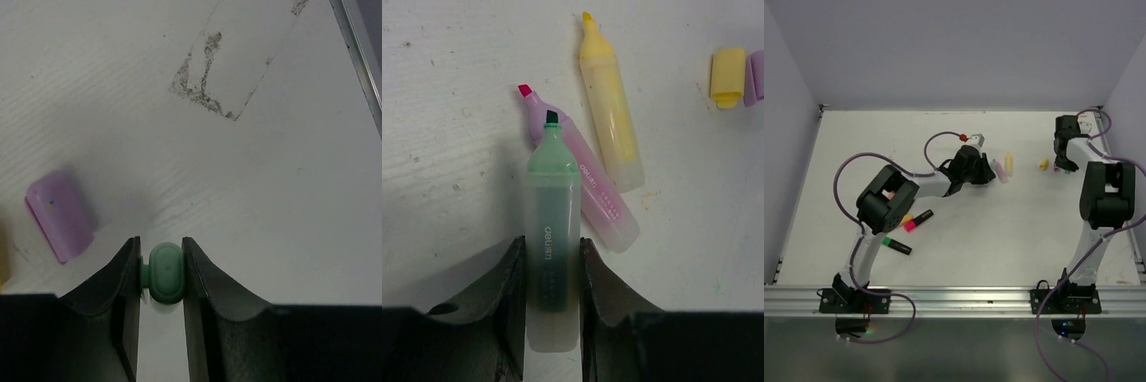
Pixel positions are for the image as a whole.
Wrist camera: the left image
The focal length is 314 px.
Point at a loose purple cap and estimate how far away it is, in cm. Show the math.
Position in the image: (61, 215)
Edges: (42, 176), (84, 250)
Span in pixels = sqrt((84 - 42)^2 + (250 - 176)^2) = 85 px
Physical span ≈ 4.1 cm
Distance = focal length * physical span / span in pixels = 314 * 4.1 / 85 = 15.1 cm
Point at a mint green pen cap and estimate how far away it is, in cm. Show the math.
Position in the image: (165, 274)
Edges: (162, 244), (162, 303)
Span in pixels = 303 - 244 = 59 px
Physical span ≈ 2.4 cm
Distance = focal length * physical span / span in pixels = 314 * 2.4 / 59 = 12.8 cm
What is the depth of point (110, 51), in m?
0.156
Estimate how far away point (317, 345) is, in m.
0.030
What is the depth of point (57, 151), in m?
0.159
